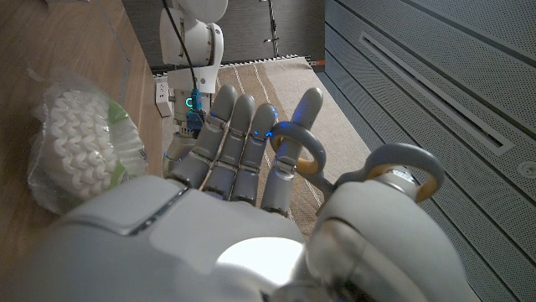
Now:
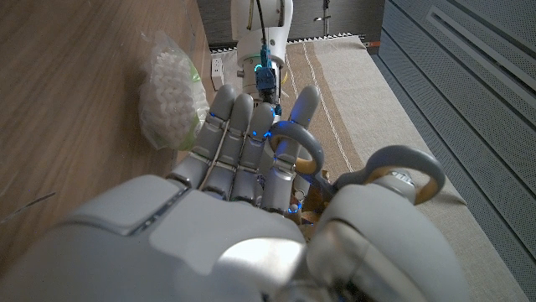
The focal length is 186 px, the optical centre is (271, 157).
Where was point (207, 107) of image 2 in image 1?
[141, 145]
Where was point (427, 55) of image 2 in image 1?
[364, 72]
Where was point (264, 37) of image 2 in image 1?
[193, 76]
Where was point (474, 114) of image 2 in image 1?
[406, 120]
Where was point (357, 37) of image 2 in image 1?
[303, 58]
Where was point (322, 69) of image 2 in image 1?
[274, 89]
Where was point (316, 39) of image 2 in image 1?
[266, 60]
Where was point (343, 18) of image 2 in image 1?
[290, 39]
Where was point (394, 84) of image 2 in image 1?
[340, 97]
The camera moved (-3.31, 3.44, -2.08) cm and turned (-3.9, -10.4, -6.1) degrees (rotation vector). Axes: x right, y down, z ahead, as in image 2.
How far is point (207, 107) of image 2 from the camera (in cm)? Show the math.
Same point in image 1: (141, 145)
Lens distortion: small
Corrected for the turn = (141, 145) rotated by (3.9, 10.4, 6.1) degrees = (188, 123)
Shift in x = 188 - 207 = -19 px
Pixels from centre = 188 - 271 = -83 px
Depth = (focal length × move right - pixels from centre × move ahead) / shift = (186 × (-3.31) - (-83) × (-2.08)) / (-19) = (-615.66 - 172.64) / (-19) = -788.3 / (-19) = 41.5 cm
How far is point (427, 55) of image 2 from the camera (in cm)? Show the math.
Same point in image 1: (364, 72)
Lens distortion: small, but non-square pixels can throw off triangulation
Depth by eye ≈ 142.2 cm
